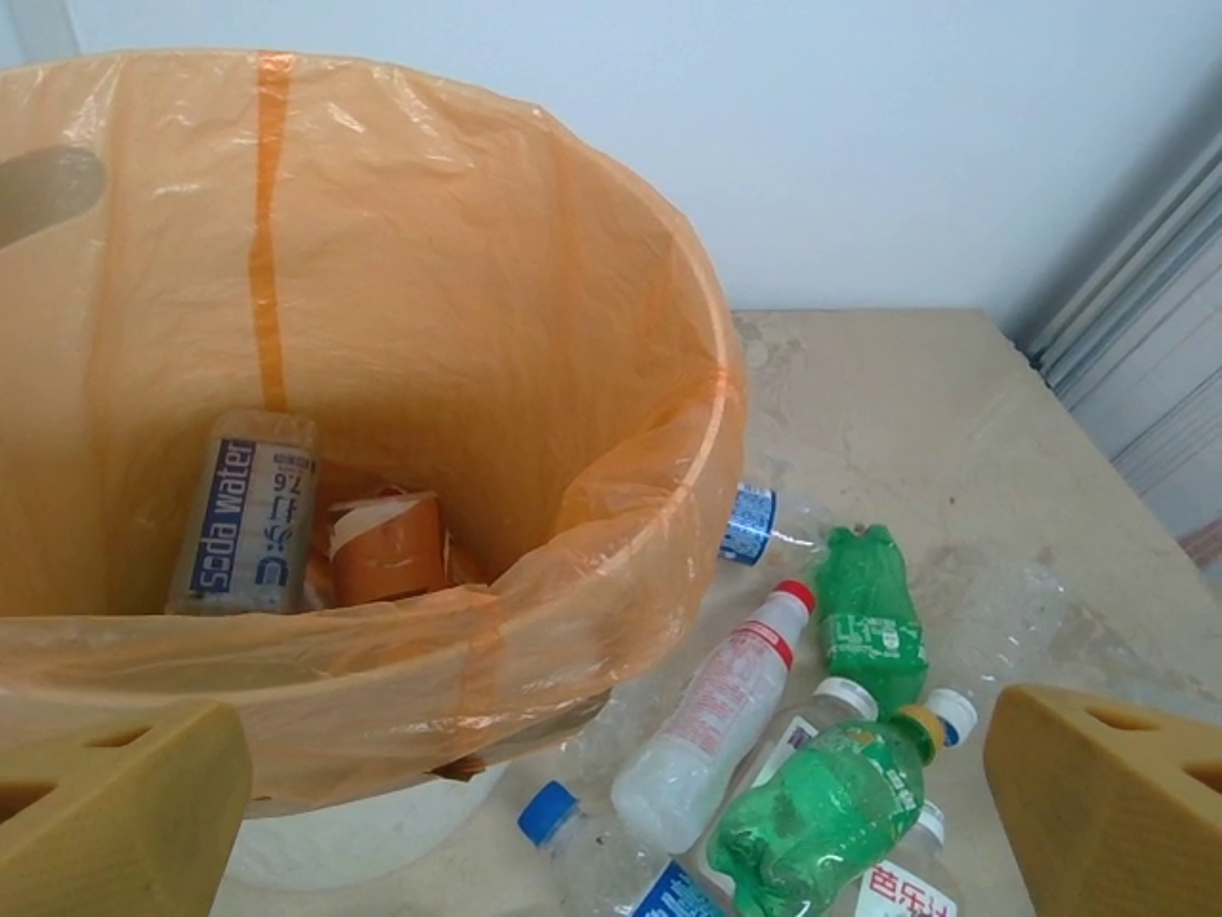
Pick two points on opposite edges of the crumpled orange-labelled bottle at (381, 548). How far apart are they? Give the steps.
Actual span: about 6.0 cm
Opposite edges: (328, 556), (447, 540)
Span in the image = sqrt((447 - 328)^2 + (556 - 540)^2) = 120 px
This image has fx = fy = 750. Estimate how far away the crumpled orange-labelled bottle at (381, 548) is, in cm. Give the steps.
Depth = focal length * actual span / span in the image = 750 * 6.0 / 120 = 37.5 cm
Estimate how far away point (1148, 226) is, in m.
0.745
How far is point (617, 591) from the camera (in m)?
0.176
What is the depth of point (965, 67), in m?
0.613
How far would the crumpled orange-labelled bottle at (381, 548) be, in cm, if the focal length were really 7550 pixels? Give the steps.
Depth = focal length * actual span / span in the image = 7550 * 6.0 / 120 = 377.5 cm
